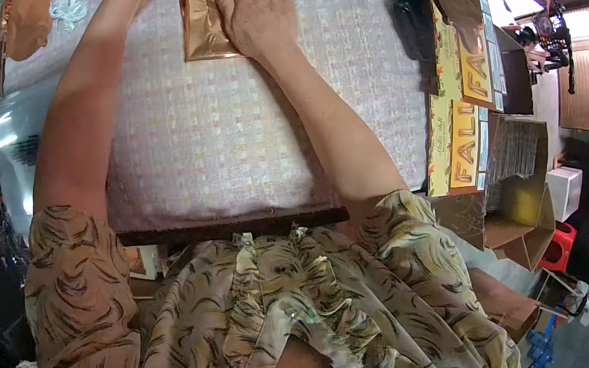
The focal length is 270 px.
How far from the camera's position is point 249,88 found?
342 mm

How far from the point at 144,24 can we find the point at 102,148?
0.671 feet

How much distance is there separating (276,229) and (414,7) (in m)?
0.423

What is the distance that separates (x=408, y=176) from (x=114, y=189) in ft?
1.438

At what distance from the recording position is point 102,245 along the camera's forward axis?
0.623 ft

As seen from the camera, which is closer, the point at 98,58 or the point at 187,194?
the point at 98,58

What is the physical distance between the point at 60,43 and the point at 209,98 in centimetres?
26.8

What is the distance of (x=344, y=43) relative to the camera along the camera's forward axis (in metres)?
0.356

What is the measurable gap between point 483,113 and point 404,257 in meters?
0.365

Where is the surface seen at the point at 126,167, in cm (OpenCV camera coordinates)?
(-22.7, -2.0, 32.1)

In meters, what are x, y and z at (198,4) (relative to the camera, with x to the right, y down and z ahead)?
(-0.124, -0.247, 0.299)

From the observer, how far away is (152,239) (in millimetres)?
335

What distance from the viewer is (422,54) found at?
0.379 metres

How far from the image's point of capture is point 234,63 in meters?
0.332

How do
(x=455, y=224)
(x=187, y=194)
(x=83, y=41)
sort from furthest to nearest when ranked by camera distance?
(x=455, y=224), (x=187, y=194), (x=83, y=41)

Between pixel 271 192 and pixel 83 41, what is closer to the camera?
pixel 83 41

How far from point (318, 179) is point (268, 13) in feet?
0.770

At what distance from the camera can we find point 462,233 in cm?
82.4

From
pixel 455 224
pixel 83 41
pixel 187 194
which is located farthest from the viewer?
pixel 455 224

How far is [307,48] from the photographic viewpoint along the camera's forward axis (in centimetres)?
35.1

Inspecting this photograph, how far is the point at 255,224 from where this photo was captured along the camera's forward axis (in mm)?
366

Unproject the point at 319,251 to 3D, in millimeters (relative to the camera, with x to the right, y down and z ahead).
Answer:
(28, 72, 289)
